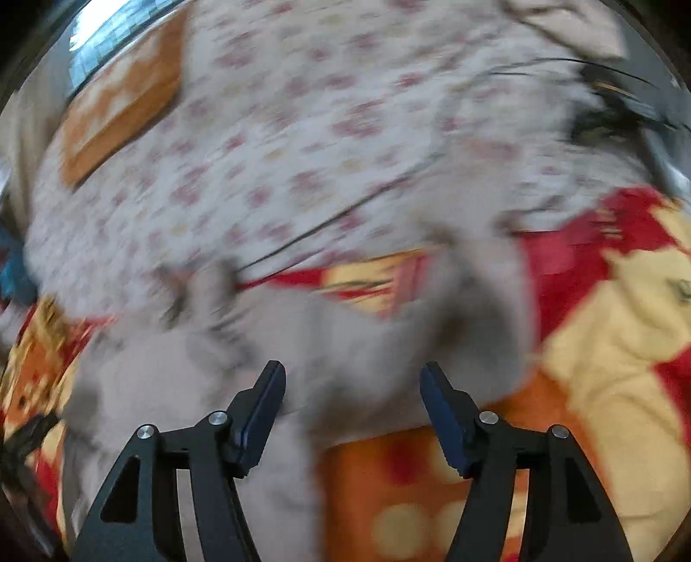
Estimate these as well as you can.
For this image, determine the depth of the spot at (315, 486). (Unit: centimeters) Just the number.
15.4
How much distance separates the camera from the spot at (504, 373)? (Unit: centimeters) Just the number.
17.4
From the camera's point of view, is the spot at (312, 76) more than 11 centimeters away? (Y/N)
Y
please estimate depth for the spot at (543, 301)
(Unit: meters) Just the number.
0.180
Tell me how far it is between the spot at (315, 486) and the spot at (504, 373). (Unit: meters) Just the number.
0.164
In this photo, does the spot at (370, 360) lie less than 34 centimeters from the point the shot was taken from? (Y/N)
Y
